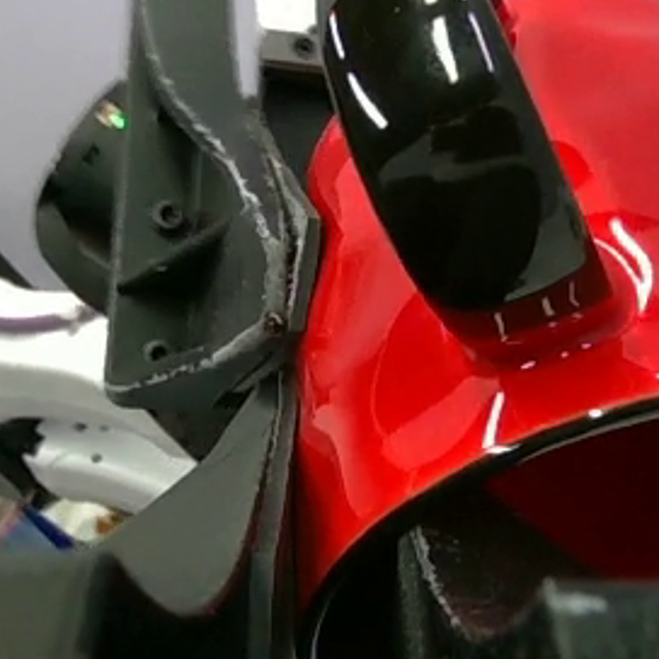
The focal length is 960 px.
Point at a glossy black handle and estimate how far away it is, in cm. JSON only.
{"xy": [461, 134], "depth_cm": 9.6}
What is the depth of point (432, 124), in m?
0.096
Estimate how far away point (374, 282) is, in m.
0.128
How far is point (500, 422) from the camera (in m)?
0.096
